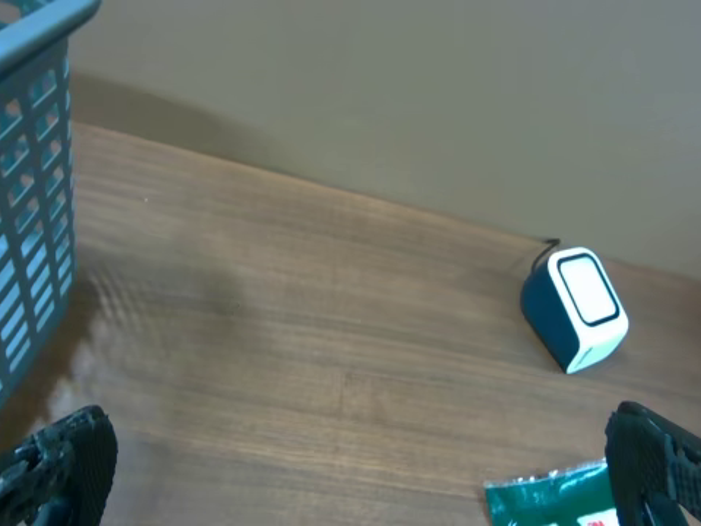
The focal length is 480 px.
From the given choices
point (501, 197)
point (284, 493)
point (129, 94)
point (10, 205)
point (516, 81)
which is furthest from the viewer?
point (501, 197)

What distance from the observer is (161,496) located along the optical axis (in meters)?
0.358

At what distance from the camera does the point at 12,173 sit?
26.4 centimetres

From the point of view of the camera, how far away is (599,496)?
1.378ft

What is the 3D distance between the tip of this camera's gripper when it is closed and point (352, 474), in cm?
34.2

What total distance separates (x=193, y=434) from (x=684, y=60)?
623 millimetres

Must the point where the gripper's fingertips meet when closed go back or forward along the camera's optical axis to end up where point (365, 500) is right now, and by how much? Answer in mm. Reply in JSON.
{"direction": "forward", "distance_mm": 297}

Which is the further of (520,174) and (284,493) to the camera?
(520,174)

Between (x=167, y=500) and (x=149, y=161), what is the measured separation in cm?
40.9

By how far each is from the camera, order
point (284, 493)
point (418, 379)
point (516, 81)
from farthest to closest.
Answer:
point (516, 81) → point (418, 379) → point (284, 493)

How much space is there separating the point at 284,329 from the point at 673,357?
51.1 cm

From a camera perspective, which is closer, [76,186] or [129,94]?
[76,186]

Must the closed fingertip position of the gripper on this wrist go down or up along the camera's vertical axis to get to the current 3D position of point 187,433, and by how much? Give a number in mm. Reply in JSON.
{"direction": "down", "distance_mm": 107}

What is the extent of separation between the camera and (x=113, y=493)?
0.351m

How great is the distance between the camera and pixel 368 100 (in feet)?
1.862

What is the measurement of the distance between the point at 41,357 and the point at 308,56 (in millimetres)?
401

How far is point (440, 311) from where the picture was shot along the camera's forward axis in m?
0.555

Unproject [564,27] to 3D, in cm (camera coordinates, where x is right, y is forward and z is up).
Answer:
(22.5, 48.9, 24.8)

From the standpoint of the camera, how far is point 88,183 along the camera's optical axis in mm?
551

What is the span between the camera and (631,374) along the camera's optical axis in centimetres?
56.7

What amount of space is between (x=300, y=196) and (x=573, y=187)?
0.369 meters

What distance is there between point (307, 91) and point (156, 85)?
183mm

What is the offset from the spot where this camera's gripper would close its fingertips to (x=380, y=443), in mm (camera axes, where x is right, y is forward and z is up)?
(26, 335, -130)

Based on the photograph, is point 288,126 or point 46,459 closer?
point 46,459

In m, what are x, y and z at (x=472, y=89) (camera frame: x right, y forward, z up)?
(0.142, 0.548, 0.202)

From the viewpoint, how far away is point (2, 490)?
0.068 metres

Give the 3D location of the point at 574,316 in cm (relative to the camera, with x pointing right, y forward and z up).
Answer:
(24.5, 50.9, -5.8)
